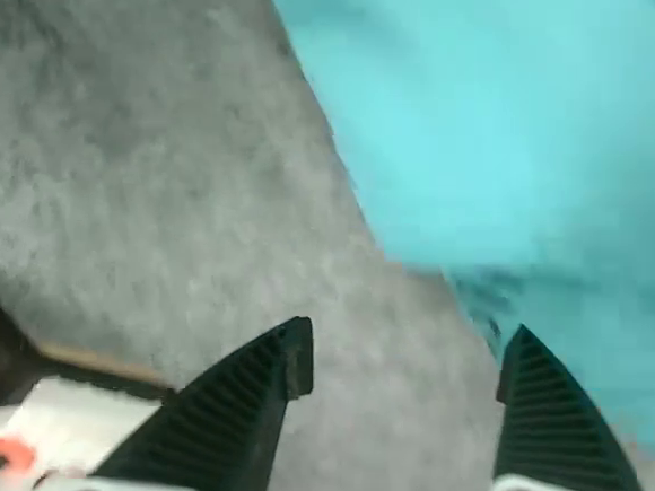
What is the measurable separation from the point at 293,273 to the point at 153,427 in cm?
9.3

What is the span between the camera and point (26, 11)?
0.142m

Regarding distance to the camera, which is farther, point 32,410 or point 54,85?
point 32,410

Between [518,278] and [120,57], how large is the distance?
138 mm

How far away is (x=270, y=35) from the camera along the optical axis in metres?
0.137

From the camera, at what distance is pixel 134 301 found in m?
0.196

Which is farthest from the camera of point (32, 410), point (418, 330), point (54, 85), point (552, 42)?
point (32, 410)

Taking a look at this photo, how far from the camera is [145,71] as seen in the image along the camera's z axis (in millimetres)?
147

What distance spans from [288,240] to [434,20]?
0.081 metres

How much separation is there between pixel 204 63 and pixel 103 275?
92mm

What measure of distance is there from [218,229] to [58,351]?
0.101 m

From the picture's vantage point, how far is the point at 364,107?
0.473 feet

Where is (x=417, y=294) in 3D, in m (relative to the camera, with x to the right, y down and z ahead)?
(0.031, 0.017, 0.176)

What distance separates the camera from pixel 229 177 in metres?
0.162

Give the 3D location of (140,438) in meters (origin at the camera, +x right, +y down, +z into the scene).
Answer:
(-0.031, 0.032, 0.086)

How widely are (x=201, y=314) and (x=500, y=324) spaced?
0.110 metres

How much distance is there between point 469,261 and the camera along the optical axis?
6.48 inches

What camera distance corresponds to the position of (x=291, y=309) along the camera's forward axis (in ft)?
0.615

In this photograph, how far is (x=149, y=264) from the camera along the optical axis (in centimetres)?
18.6

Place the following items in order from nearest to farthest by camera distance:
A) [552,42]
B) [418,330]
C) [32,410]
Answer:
[552,42] < [418,330] < [32,410]

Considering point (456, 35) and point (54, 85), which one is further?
point (54, 85)

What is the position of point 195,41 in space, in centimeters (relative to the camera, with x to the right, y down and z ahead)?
(-3.6, -5.6, 14.1)

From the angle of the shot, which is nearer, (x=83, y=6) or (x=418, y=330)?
(x=83, y=6)
